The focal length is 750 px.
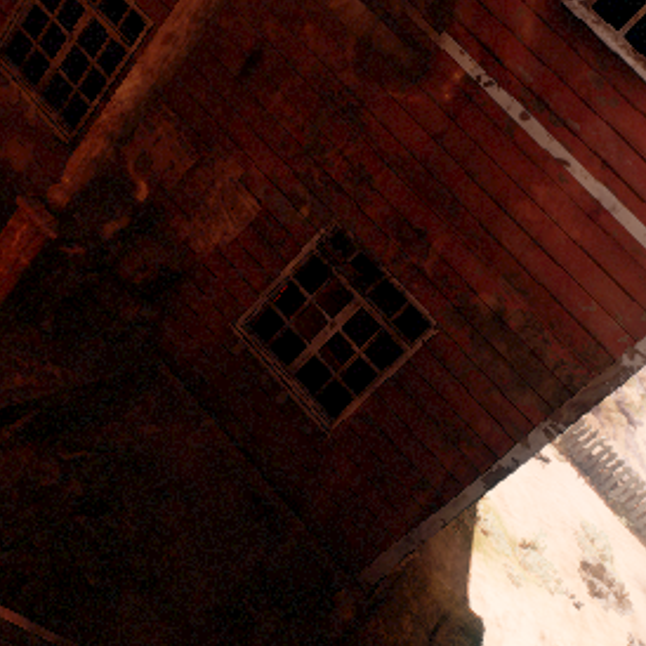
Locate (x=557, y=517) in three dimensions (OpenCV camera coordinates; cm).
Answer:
(512, 431, 1640)

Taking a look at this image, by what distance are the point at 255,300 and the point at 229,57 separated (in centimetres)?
226

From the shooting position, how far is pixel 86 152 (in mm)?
4584

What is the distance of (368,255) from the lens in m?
6.84

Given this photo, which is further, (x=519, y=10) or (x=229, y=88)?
(x=229, y=88)

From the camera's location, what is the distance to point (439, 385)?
676 cm

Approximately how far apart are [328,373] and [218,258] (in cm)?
169

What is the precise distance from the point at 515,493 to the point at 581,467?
633 cm

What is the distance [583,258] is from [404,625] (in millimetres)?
3939

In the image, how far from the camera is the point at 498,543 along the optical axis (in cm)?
1290

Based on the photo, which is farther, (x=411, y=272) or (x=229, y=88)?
(x=229, y=88)

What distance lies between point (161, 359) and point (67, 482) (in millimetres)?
1608

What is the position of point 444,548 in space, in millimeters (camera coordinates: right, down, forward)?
(1863, 3510, 11487)

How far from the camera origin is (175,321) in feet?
25.2

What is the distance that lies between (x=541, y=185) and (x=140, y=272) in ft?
11.7

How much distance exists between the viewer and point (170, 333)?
303 inches

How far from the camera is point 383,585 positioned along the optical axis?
27.8ft

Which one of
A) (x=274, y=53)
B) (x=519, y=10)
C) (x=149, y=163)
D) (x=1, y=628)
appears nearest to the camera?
(x=1, y=628)

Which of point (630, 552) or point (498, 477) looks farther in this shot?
point (630, 552)

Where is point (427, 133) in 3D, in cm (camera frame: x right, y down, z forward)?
(89, -159, 658)

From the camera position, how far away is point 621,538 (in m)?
18.7

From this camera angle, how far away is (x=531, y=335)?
643 cm

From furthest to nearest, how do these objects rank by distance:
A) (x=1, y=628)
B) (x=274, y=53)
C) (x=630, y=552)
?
(x=630, y=552) > (x=274, y=53) > (x=1, y=628)
